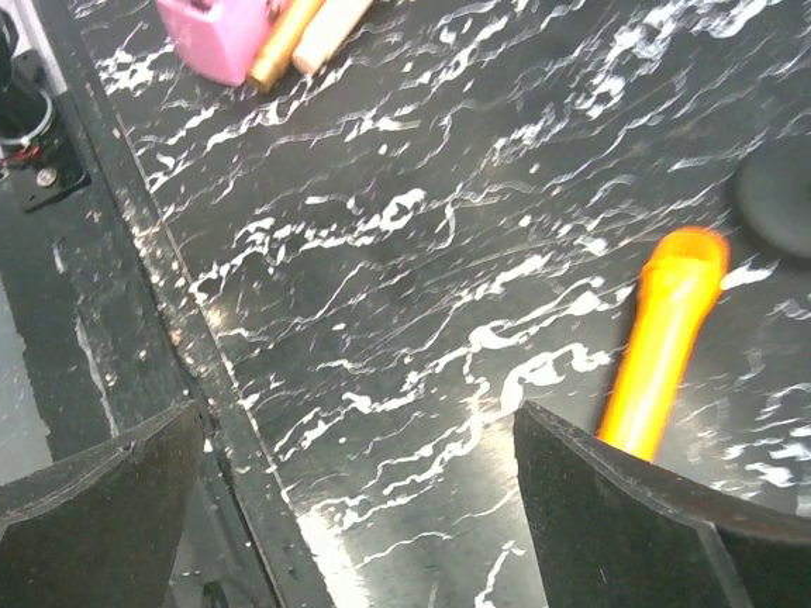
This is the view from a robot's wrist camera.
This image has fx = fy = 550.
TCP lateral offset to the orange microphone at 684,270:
207 millimetres right
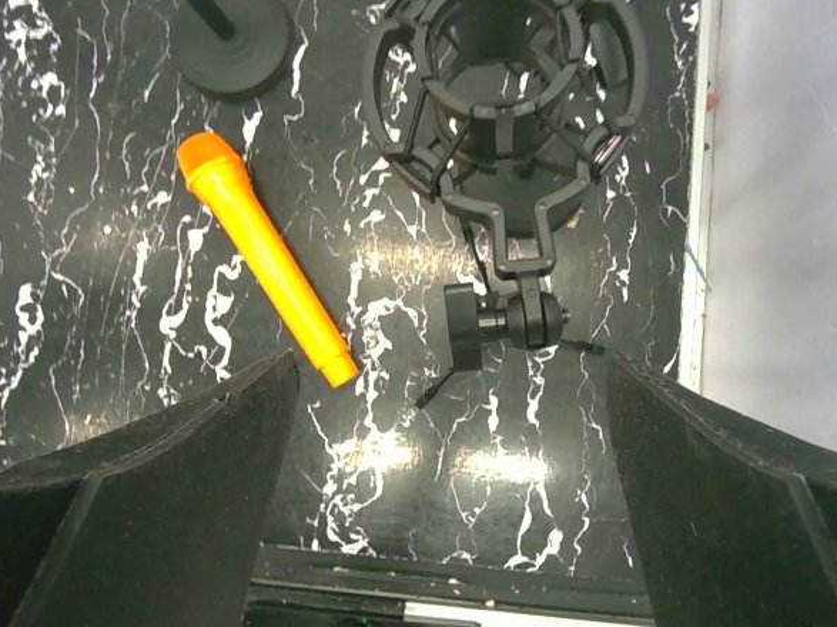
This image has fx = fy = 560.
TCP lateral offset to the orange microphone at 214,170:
189 millimetres left
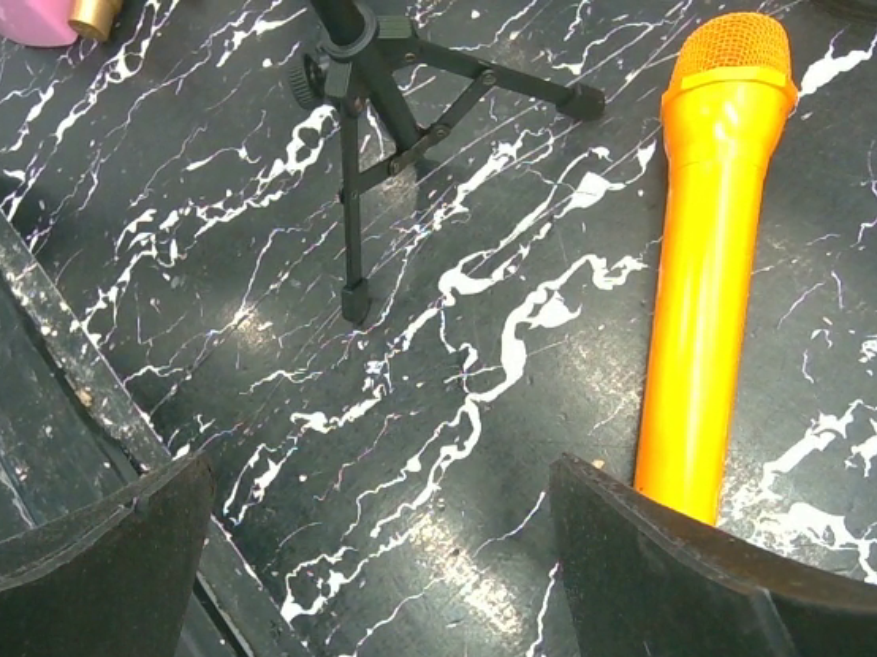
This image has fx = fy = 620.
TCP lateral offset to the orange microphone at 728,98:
134 millimetres right
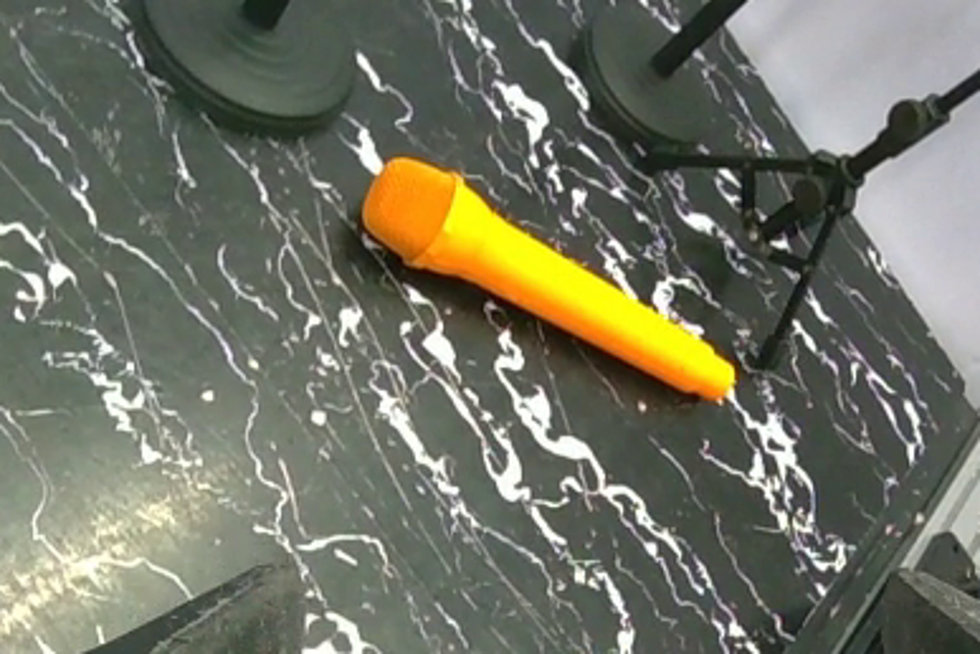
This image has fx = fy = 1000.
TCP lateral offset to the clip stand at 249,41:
168 millimetres left
